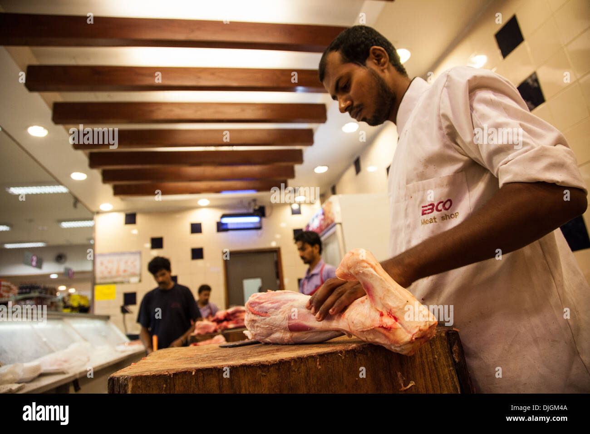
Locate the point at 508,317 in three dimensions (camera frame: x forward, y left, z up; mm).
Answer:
(1022, -620, -291)

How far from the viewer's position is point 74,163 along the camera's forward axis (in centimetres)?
552

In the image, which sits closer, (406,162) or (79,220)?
(406,162)

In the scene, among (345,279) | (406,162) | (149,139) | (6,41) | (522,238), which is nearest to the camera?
(522,238)

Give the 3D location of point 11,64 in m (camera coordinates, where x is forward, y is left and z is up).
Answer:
(3.53, 2.84, 1.53)

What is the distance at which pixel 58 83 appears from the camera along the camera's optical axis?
3762 millimetres

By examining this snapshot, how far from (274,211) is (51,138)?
187 inches

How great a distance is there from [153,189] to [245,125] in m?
2.40

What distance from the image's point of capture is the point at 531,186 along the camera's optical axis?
33.4 inches

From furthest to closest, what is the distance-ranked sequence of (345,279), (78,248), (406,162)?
(78,248)
(406,162)
(345,279)

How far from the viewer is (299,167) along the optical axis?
23.0 ft

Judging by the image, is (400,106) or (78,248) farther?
(78,248)

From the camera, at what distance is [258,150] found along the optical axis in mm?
5812

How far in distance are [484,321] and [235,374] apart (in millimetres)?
738

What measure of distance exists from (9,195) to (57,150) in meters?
1.07

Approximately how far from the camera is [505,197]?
0.87 m

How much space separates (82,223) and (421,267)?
314 inches

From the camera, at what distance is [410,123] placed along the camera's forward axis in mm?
1310

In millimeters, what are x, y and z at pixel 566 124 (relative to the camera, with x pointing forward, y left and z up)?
(2678, -2056, 700)

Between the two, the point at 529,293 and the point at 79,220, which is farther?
the point at 79,220

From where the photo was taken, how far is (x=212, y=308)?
6691 mm

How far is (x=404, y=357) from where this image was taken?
0.88 metres

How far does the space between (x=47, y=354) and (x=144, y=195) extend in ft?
12.1
